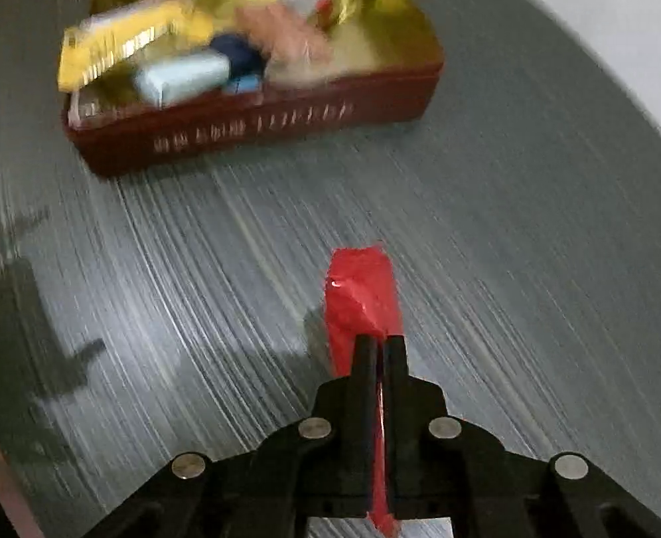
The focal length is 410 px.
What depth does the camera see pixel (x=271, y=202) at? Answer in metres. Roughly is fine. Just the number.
0.23
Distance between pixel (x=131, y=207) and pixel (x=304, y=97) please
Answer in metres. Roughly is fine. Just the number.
0.12
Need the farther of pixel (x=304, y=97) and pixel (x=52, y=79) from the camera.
pixel (x=52, y=79)
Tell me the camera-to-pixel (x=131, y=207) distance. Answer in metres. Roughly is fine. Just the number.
0.22
